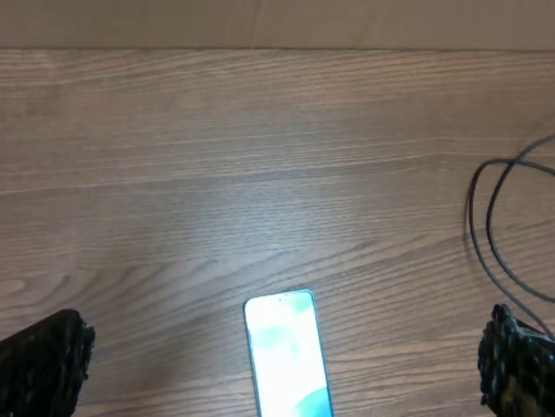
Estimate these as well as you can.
> Going 10 cm along the direction the fingers point: short of the phone near [280, 314] still? Write 1 for yes and 0 for no.
1
> Should you shift left or right to be lined up with the phone near [280, 314]?
Left.
